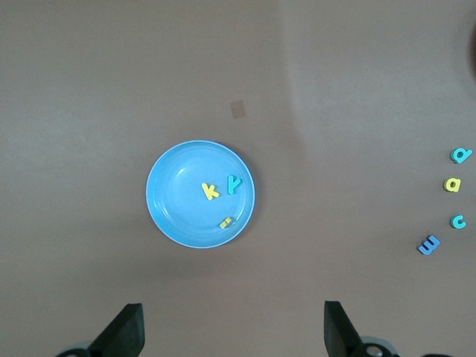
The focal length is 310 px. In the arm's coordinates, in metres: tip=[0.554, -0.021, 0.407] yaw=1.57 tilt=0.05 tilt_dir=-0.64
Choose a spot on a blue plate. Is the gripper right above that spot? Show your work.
Blue plate: pixel (190, 218)
Where the gripper would land: (256, 196)
Error right in the picture ≈ -0.125 m
Error up in the picture ≈ -0.038 m
Picture right, in the arm's axes = (cos(yaw), sin(yaw)) = (cos(1.57), sin(1.57)) = (0.001, 1.000)
Picture up, in the arm's axes = (-sin(yaw), cos(yaw)) = (-1.000, 0.001)
Move = error right × picture right + error up × picture up = -0.125 × (0.001, 1.000) + (-0.038) × (-1.000, 0.001) = (0.038, -0.125) m
Goal = tip + move = (0.554, -0.021) + (0.038, -0.125) = (0.592, -0.146) m
Length of the move = √(0.038² + (-0.125)²) = 0.131 m
Lined up (within 0.02 m)? 0.131 ≥ 0.02, so no
